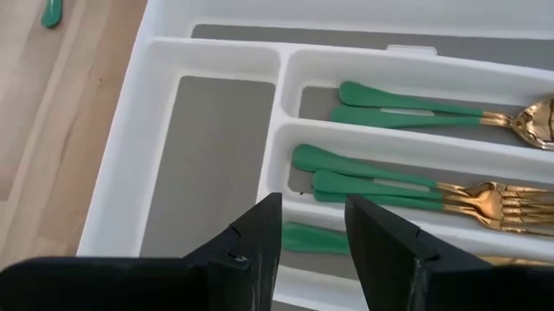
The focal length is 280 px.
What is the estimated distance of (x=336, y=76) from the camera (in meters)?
0.23

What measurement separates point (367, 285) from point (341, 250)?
0.14m

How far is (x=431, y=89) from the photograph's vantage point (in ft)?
0.74

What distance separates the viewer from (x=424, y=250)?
0.202 ft

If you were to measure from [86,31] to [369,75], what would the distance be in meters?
0.30

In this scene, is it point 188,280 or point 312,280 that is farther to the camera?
point 312,280

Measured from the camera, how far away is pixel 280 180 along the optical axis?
0.22m

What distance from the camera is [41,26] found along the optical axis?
312 mm

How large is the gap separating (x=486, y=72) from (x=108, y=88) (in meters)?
0.33

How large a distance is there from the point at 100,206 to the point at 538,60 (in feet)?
1.18

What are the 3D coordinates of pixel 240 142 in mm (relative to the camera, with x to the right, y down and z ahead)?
(-34, -14, 245)

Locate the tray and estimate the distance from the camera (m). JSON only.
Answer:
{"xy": [156, 103], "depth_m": 0.247}

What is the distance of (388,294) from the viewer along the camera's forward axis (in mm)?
69

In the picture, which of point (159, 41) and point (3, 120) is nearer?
point (159, 41)

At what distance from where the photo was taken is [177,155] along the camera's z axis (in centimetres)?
25.1

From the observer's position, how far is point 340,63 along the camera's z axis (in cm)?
21.8

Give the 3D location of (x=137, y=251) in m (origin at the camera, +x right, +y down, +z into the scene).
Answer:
(-0.121, 0.079, 0.237)

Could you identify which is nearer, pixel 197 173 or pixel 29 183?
pixel 197 173
